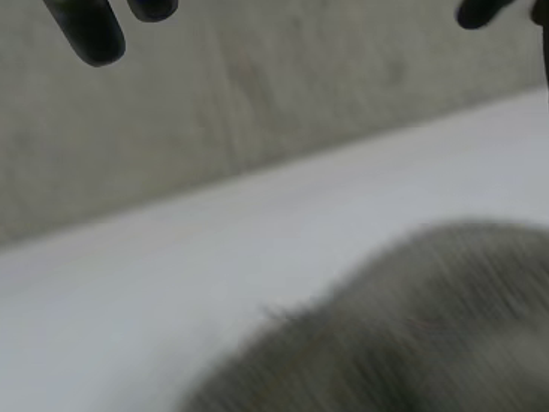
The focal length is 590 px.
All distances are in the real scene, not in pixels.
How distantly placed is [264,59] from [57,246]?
29.0cm

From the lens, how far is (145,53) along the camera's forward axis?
0.619 metres

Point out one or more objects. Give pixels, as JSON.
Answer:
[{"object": "white table", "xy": [3, 334]}, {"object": "towel", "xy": [483, 409]}]

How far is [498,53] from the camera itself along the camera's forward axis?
2.442 ft

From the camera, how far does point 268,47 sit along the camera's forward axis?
65.4 centimetres

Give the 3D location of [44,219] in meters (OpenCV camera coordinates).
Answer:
(-0.235, 0.014, 0.628)

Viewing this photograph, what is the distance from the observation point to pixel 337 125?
0.700 meters

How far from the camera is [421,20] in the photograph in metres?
0.700

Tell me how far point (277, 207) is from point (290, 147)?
0.151 metres

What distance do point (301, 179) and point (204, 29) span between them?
0.619ft

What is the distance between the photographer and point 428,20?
0.703 m

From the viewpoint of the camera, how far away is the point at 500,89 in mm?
758

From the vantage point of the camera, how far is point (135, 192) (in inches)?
25.55

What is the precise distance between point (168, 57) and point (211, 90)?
5.6cm

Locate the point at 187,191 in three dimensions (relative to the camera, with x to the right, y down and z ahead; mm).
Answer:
(-95, -17, 666)
